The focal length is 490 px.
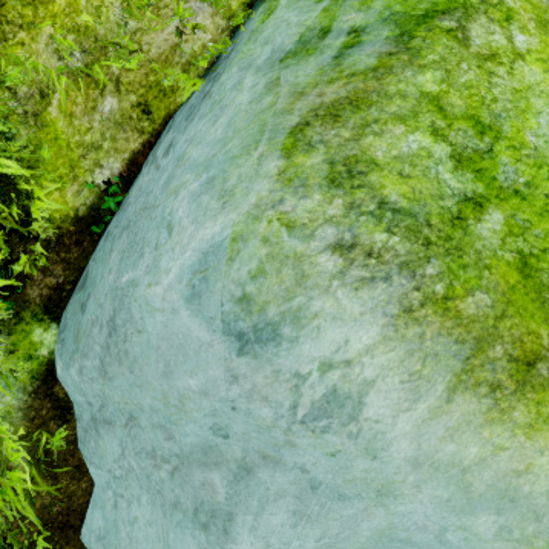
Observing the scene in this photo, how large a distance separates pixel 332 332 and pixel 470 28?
60.3 inches

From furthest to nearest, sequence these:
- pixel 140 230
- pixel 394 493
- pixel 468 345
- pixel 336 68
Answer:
pixel 140 230 → pixel 336 68 → pixel 394 493 → pixel 468 345

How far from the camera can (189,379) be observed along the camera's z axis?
7.08 ft

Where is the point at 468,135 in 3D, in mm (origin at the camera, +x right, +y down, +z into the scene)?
(808, -587, 2003)

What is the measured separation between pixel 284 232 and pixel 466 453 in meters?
1.03

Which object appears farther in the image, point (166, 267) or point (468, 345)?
point (166, 267)

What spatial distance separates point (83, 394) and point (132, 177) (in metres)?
1.35

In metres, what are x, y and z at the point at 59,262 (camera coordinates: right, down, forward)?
(-1.36, -0.09, 3.09)

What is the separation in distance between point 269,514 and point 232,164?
150 centimetres

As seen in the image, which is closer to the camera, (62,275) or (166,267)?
(166,267)

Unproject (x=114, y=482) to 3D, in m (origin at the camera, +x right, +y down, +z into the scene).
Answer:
(-0.95, 1.20, 3.05)

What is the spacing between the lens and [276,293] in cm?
189

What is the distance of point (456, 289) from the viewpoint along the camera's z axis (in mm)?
1846

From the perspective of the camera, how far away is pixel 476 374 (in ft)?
6.08

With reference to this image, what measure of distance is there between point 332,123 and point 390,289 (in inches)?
28.3

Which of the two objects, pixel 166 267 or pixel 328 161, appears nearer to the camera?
pixel 328 161

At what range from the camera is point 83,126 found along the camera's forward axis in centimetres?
285

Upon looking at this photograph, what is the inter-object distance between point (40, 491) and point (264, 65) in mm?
3002

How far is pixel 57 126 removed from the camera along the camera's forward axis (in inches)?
110

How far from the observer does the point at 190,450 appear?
241 cm

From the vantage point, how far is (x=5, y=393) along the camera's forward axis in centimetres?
285

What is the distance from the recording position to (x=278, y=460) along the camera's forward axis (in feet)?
7.01

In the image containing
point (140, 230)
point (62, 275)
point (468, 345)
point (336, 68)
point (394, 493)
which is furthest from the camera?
point (62, 275)
